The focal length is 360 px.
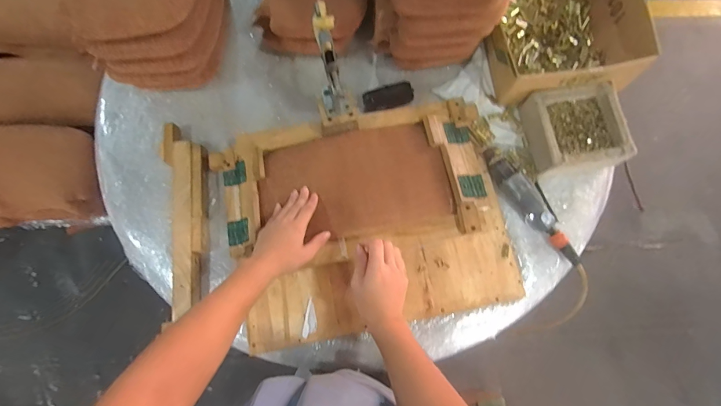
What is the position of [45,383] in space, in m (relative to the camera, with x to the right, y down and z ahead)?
(-1.302, 0.746, 1.468)

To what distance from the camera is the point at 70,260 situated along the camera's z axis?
5.163 feet

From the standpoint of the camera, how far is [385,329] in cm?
50.6

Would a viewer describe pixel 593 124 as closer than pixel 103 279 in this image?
Yes

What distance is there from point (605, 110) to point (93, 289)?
195.4 centimetres

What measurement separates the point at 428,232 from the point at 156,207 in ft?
1.856

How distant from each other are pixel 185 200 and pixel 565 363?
158.9 centimetres

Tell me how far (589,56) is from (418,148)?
18.80 inches

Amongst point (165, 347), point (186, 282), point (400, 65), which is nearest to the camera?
point (165, 347)

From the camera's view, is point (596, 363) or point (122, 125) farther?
point (596, 363)

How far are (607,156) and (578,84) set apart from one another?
0.156 metres

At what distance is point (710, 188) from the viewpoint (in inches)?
59.68

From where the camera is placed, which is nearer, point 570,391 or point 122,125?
point 122,125

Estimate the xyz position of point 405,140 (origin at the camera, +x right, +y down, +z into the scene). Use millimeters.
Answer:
(88, -123, 700)

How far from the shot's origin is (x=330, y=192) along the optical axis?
674mm

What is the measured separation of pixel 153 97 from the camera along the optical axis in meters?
0.796

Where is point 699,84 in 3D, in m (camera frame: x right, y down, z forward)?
(1.589, -0.556, 1.666)

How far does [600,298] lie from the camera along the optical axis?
1482mm

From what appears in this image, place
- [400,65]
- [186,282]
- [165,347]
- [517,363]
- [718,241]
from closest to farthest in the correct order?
[165,347]
[186,282]
[400,65]
[517,363]
[718,241]

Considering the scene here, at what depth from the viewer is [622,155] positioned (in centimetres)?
70.8

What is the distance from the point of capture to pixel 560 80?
71.2 cm

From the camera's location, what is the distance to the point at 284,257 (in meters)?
0.568

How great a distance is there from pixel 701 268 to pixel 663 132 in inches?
24.08
